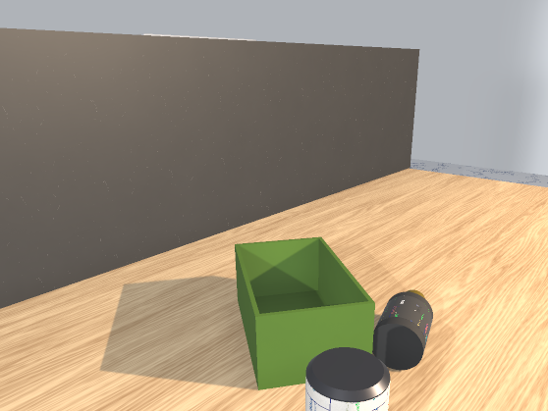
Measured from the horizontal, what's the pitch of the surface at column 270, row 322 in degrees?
Roughly 90°

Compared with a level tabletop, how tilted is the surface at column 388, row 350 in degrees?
Roughly 90°

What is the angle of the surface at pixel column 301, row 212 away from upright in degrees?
Roughly 90°

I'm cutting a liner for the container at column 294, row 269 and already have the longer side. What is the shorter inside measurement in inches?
Roughly 4.5 inches

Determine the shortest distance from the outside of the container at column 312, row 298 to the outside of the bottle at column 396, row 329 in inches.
Roughly 0.2 inches

